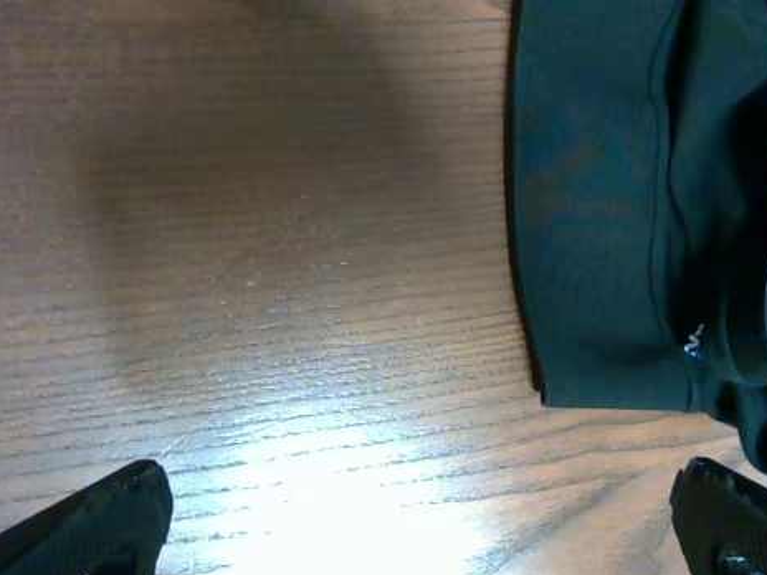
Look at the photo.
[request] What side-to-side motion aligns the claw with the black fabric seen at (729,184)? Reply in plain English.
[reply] The left-right offset of the black fabric seen at (729,184) with respect to the end effector is 119 mm right.
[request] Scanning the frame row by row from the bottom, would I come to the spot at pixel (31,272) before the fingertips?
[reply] No.
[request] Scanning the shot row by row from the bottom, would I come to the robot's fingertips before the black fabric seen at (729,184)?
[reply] Yes.
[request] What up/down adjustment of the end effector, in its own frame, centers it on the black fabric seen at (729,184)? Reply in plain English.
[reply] The gripper's vertical error to the black fabric seen at (729,184), expressed in its own frame, is 21 mm up.
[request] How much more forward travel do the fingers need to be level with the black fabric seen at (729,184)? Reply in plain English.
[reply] Only counting the approach direction, the black fabric seen at (729,184) is forward of the fingertip plane by 134 mm.
